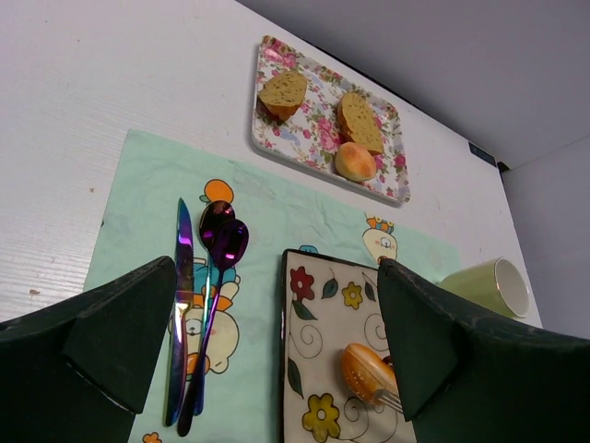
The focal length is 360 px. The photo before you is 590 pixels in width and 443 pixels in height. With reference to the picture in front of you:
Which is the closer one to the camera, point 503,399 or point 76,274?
point 503,399

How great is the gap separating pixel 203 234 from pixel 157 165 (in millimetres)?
92

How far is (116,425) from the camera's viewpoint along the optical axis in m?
0.098

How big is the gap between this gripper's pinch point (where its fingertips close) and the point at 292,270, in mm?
272

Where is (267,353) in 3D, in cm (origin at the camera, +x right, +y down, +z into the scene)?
(-2.1, 13.5, 38.2)

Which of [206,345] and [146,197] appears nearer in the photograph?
[206,345]

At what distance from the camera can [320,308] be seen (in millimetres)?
429

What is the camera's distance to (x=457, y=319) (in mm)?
83

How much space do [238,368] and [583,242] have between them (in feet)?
2.576

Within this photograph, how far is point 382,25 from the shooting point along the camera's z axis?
629 mm

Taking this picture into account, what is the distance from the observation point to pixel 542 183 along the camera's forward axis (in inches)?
33.62

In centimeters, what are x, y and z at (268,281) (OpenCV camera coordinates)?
(-2.2, 6.4, 41.4)

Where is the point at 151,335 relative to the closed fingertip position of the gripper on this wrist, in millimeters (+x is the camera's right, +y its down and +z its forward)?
(-41, 21, -27)

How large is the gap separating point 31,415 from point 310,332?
35.8cm

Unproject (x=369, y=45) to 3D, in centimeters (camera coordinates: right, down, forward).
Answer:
(15.1, -33.3, 66.9)

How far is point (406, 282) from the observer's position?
0.374ft

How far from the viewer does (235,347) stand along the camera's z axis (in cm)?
36.5

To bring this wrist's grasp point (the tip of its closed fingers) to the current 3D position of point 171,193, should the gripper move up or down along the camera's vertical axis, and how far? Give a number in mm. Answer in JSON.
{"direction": "up", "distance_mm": 51}

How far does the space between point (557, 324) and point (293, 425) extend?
0.689m

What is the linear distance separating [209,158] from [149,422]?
0.918 feet

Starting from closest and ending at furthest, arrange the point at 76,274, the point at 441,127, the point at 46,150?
the point at 76,274 → the point at 46,150 → the point at 441,127

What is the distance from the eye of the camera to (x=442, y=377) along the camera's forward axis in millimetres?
86

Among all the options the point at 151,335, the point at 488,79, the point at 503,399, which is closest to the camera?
the point at 503,399

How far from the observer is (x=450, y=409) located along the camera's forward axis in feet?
0.272

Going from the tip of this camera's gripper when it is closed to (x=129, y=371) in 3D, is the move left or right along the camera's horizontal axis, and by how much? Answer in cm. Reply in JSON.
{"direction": "left", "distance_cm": 4.1}

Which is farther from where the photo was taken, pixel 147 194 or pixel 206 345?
pixel 147 194

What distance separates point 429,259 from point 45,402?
59.4 cm
